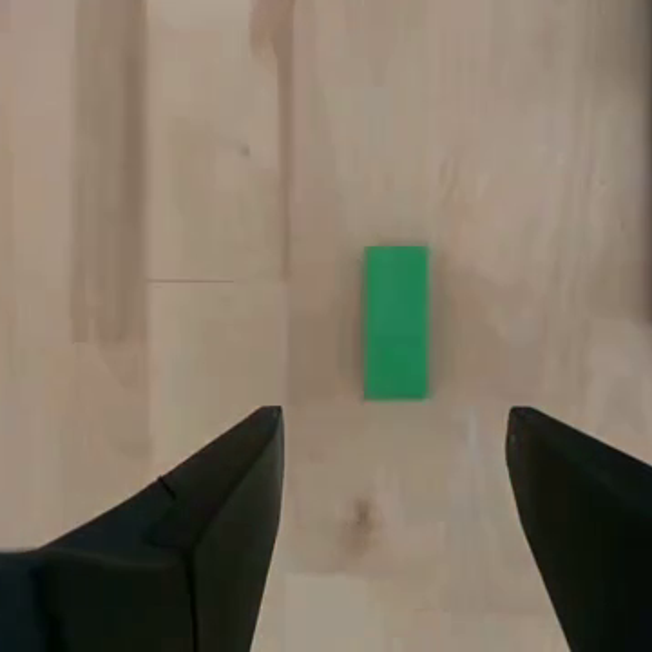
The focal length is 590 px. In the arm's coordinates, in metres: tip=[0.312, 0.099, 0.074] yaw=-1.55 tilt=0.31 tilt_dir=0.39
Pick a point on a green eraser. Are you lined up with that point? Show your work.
Green eraser: pixel (397, 290)
Spot straight below the gripper: (399, 372)
Gap right in the image ≈ -0.001 m
Gap up in the image ≈ 0.027 m
Image right, in the arm's axes = (cos(yaw), sin(yaw)) = (cos(-1.55), sin(-1.55)) = (0.021, -1.000)
Image up, in the arm's axes = (-sin(yaw), cos(yaw)) = (1.000, 0.021)
Move = gap right * image right + gap up * image up = -0.001 * (0.021, -1.000) + 0.027 * (1.000, 0.021) = (0.027, 0.002) m
New position = tip + move = (0.312, 0.099) + (0.027, 0.002) = (0.339, 0.101) m
Length of the move = sqrt(0.027^2 + 0.002^2) = 0.027 m
Lined up (within 0.02 m)? 0.027 >= 0.02, so no
